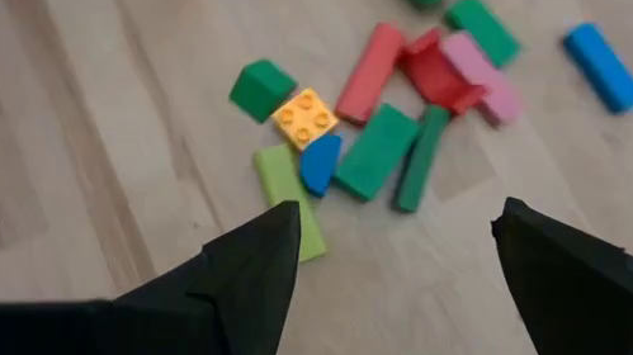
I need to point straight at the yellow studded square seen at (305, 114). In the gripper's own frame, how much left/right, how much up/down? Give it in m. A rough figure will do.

Go 0.05 m left and 0.02 m down.

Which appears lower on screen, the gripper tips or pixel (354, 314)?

In the shot, pixel (354, 314) appears lower than the gripper tips.

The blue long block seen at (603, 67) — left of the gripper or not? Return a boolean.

false

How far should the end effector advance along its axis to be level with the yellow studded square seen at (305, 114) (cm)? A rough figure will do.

About 16 cm.

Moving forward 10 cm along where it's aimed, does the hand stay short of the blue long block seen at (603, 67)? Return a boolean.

true

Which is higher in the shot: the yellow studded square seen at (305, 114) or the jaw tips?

The yellow studded square seen at (305, 114) is higher in the shot.

